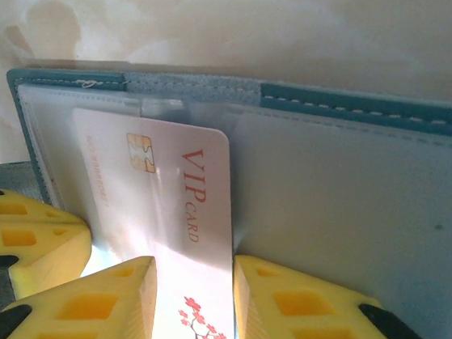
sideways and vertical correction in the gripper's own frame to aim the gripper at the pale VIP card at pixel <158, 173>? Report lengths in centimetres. 1.1 centimetres to the left / 2.7 centimetres up
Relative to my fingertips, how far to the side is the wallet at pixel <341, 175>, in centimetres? 3.2 centimetres to the right
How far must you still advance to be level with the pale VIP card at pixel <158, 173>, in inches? 0.4 inches
